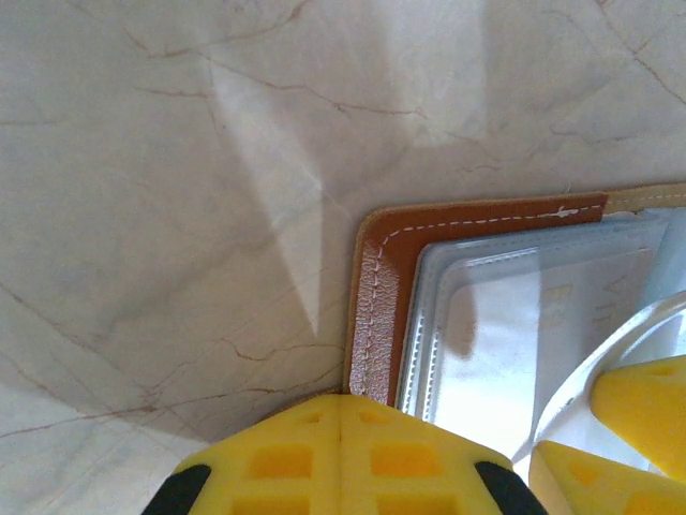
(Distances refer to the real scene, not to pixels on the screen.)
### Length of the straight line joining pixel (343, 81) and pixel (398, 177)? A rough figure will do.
2 centimetres.

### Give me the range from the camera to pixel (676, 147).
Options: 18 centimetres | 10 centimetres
10 centimetres

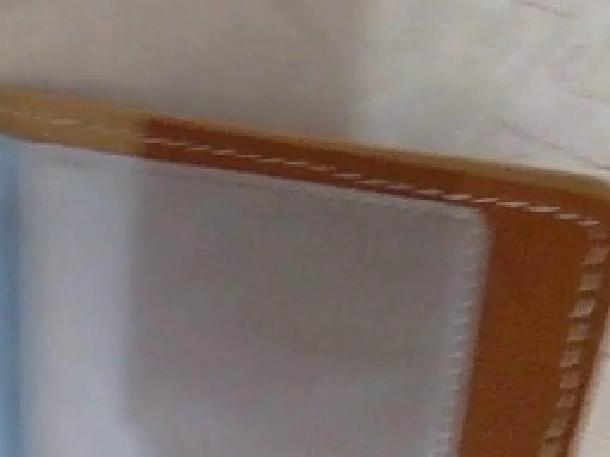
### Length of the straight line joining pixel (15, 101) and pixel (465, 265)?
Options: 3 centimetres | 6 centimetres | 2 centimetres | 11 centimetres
6 centimetres

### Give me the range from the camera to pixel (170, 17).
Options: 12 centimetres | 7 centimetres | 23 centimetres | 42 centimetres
12 centimetres

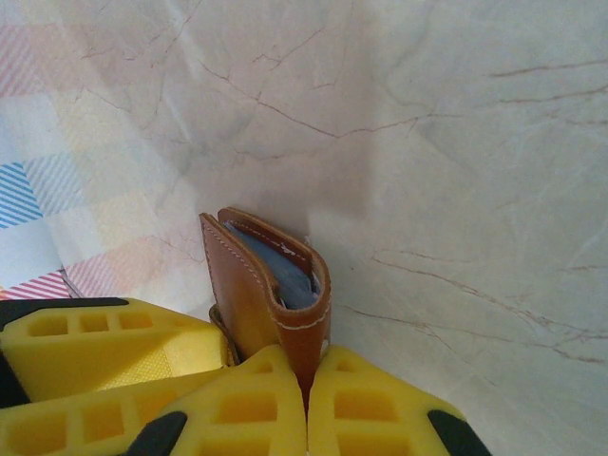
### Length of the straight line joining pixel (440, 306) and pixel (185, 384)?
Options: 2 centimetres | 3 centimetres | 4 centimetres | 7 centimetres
7 centimetres

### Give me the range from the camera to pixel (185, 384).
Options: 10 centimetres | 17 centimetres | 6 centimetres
10 centimetres

